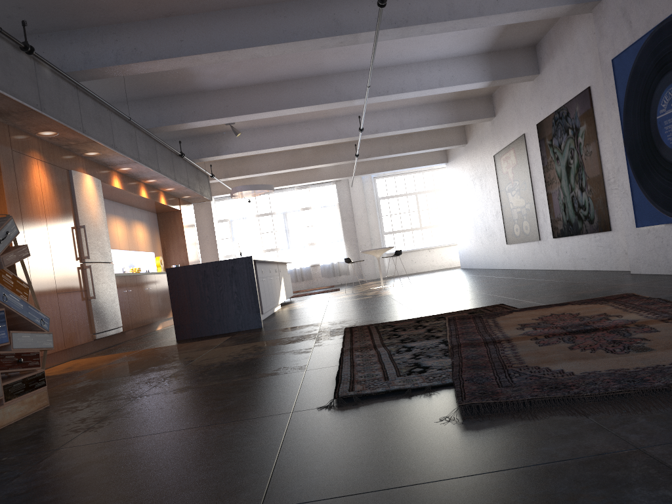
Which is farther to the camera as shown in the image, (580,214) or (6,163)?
(580,214)

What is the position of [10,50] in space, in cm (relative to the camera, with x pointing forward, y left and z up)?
(567, 342, 209)

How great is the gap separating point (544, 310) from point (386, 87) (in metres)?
6.34

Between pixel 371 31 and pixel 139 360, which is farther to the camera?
pixel 371 31

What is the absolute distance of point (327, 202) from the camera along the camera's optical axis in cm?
2144

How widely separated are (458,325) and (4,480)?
130 inches

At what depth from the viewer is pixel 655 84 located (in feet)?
21.0

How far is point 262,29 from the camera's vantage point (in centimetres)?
714

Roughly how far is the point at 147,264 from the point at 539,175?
326 inches

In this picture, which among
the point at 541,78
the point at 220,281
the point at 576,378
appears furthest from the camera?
the point at 541,78

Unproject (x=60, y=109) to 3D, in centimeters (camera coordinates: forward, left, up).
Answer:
(658, 340, 175)

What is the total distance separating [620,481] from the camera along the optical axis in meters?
1.48

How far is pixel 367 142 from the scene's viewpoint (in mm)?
15872

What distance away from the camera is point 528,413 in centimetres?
218

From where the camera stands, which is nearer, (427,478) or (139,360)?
(427,478)

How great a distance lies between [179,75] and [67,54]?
7.21 feet

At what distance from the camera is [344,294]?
13400 millimetres

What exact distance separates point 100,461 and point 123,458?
0.33 feet

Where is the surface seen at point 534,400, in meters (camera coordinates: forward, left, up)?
(2.34, -0.70, -0.55)

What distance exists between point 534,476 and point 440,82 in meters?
9.36

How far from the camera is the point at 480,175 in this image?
1514 cm

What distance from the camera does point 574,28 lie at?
339 inches

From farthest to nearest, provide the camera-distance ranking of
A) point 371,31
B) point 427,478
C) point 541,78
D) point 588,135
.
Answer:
point 541,78, point 588,135, point 371,31, point 427,478
